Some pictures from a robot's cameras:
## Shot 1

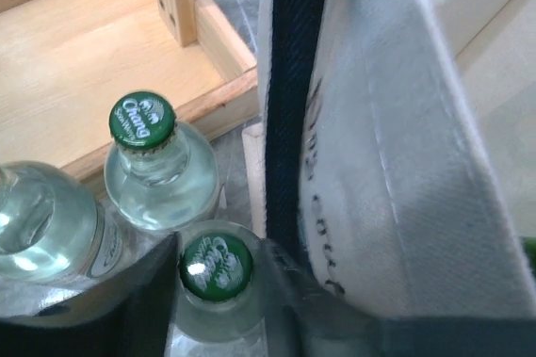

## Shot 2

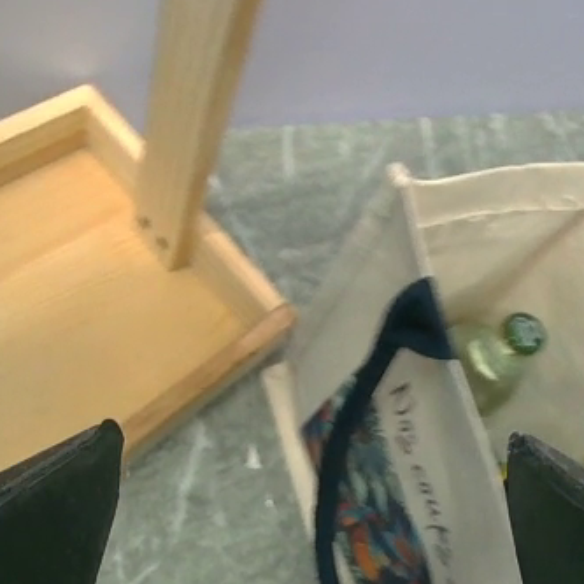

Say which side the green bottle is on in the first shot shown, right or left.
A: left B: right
A

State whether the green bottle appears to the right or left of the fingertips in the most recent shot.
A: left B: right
B

